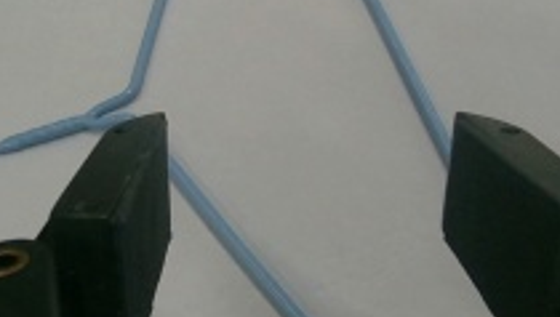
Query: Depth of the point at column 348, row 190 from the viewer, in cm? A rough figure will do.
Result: around 19 cm
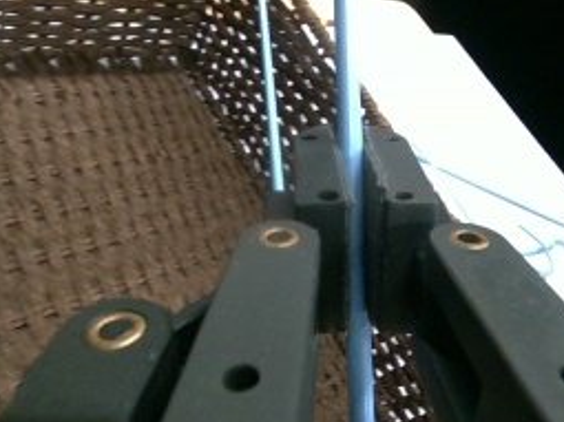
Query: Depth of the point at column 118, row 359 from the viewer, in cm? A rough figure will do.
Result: around 6 cm
